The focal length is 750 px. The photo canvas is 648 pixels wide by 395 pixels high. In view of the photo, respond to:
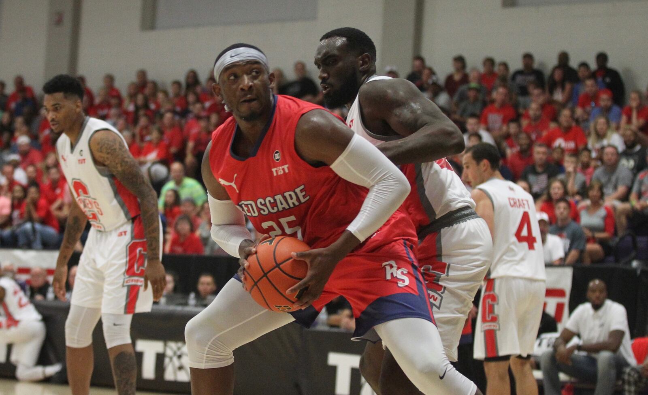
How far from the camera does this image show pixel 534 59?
1363cm

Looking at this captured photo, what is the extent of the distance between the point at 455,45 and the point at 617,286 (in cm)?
796

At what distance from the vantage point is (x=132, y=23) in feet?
58.1

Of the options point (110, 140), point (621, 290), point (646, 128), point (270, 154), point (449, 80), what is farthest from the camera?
point (449, 80)

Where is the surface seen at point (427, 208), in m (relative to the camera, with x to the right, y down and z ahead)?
(0.53, 0.06, 3.85)

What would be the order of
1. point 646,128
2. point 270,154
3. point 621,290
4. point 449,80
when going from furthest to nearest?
point 449,80 > point 646,128 > point 621,290 > point 270,154

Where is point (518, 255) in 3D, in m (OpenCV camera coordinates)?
(1.51, 0.45, 5.84)

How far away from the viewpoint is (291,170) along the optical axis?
3.29 meters

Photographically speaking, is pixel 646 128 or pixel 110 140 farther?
pixel 646 128

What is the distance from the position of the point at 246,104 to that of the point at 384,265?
936 mm

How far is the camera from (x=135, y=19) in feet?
57.9

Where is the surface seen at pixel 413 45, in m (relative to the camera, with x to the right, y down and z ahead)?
(1.72, -2.93, 14.48)

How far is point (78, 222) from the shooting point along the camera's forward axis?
5.62 meters

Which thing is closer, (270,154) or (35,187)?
(270,154)

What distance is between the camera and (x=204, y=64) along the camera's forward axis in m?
16.8

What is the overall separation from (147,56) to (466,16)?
7.57 meters

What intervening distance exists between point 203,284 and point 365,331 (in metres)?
5.89

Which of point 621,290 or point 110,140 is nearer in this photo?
point 110,140

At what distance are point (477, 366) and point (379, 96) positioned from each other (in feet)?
14.9

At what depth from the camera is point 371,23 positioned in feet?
49.1

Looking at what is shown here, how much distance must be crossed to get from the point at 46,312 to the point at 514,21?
31.9 feet

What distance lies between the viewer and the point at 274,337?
7.36 metres

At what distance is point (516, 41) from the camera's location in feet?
45.5
